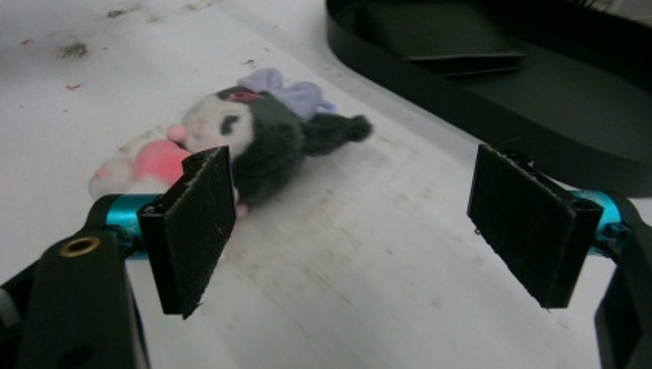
Question: I want to know how far the toy at pixel (246,139) is from the camera.
Answer: 15.2cm or so.

Question: In this picture, how far from the camera is the spot at pixel (568,128)?
Answer: I'd say 22.3cm.

Question: When you look at this picture and think about how far things are from the camera, which would you say is nearer, the spot at pixel (386,240) or the spot at pixel (143,171)?
Answer: The spot at pixel (143,171) is closer to the camera.

Question: What's the camera's distance to the spot at pixel (85,169)?
Answer: 20.8cm.

Question: please estimate depth for the spot at pixel (274,294)
Answer: The spot at pixel (274,294) sits about 15.9cm away.

